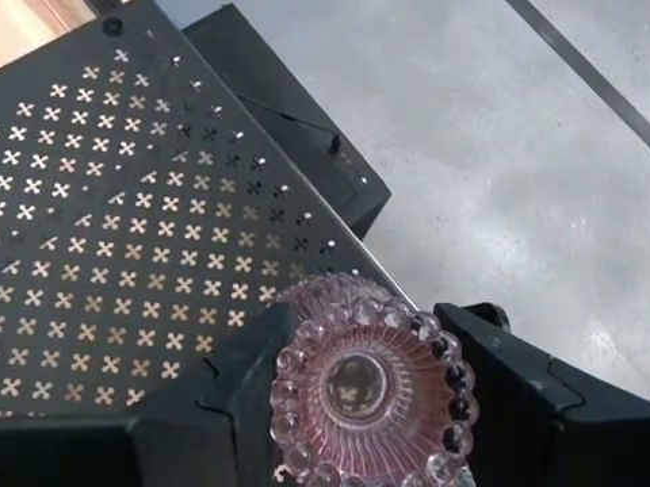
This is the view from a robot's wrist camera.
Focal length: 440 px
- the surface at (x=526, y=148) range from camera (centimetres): 141.5
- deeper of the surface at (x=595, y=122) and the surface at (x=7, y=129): surface at (x=595, y=122)
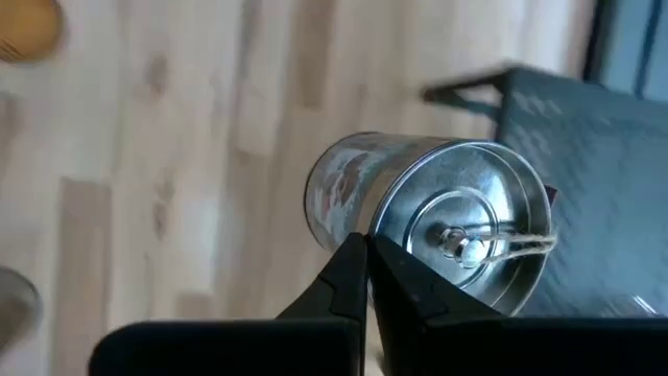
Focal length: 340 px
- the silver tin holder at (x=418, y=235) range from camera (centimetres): 12.3
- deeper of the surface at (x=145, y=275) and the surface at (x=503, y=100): surface at (x=145, y=275)
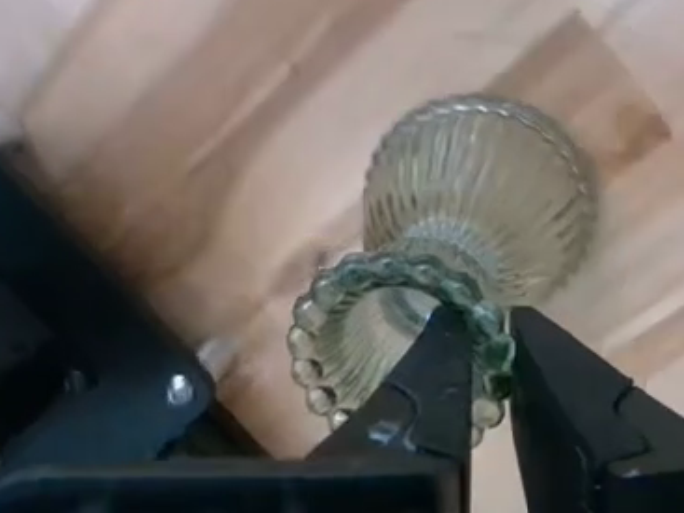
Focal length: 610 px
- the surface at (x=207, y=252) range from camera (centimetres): 21.1
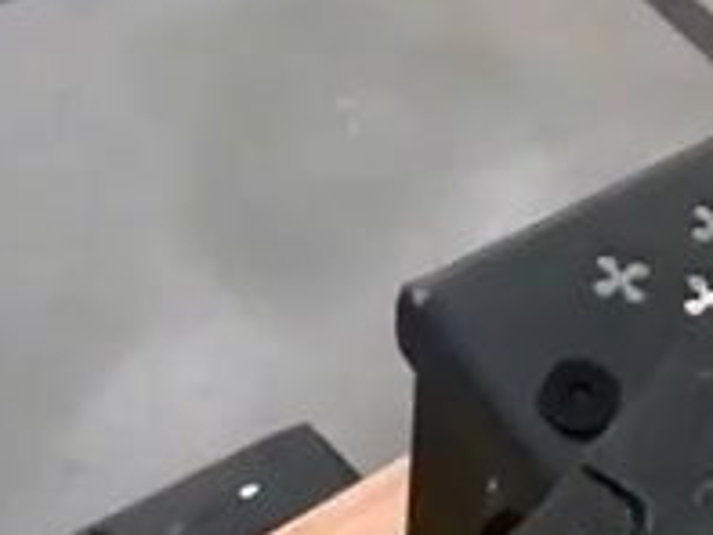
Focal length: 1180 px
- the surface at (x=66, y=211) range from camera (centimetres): 146.5
